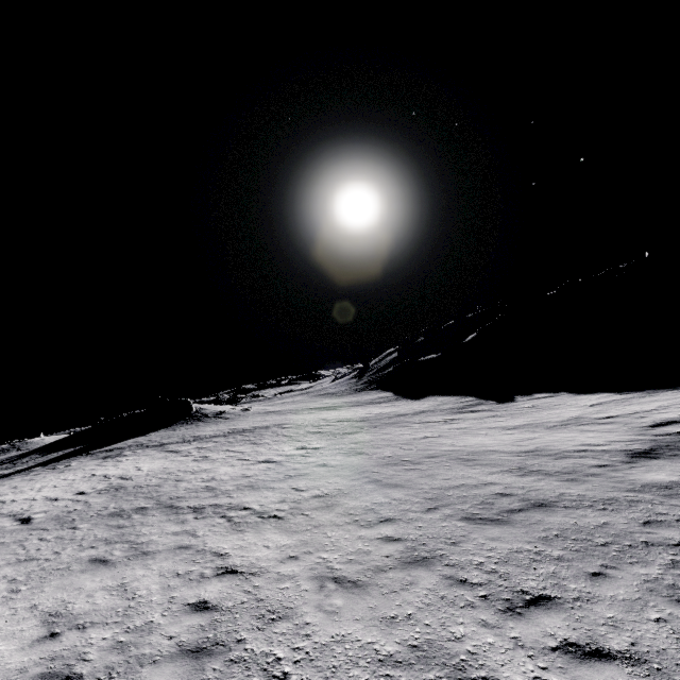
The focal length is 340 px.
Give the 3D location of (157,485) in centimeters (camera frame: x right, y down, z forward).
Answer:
(-838, 667, 1563)

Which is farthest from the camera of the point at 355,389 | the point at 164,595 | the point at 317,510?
the point at 355,389

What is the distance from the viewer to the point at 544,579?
6.05 metres

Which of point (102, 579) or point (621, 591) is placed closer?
point (621, 591)

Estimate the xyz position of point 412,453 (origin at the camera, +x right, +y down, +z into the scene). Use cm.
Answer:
(350, 543, 1633)

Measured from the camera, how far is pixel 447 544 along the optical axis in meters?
7.58

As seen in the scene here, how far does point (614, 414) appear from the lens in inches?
725

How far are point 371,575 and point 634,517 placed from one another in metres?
6.30

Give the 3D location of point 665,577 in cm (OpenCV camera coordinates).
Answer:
(552, 402, 576)

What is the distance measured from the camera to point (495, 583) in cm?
609

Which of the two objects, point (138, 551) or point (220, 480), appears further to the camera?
point (220, 480)

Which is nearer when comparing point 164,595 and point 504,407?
point 164,595

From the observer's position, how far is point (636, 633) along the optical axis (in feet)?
15.4

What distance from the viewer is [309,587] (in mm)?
6461

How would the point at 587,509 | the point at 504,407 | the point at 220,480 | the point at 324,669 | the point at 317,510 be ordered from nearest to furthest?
the point at 324,669, the point at 587,509, the point at 317,510, the point at 220,480, the point at 504,407

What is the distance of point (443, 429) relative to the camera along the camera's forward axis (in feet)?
70.9

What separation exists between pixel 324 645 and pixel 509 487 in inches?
311

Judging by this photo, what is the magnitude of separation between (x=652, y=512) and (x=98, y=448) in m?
41.3

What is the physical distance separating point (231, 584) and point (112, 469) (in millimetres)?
19023

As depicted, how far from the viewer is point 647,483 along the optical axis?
9.65 meters

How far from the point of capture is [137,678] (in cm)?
462

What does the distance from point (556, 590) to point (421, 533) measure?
9.85 feet

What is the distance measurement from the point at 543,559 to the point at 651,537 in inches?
96.3
